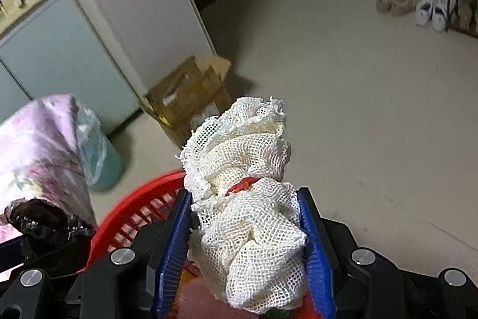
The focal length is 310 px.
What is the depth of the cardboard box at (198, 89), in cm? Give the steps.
Actual span: about 33.9 cm
Edge pixels: (159, 123), (230, 63)
Span in the image = sqrt((230 - 159)^2 + (123 - 63)^2) = 93 px
Distance = focal length * actual span / span in the image = 310 * 33.9 / 93 = 113.0 cm
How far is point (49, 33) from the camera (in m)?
1.010
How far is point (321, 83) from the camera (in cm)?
125.9
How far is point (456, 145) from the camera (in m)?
0.870
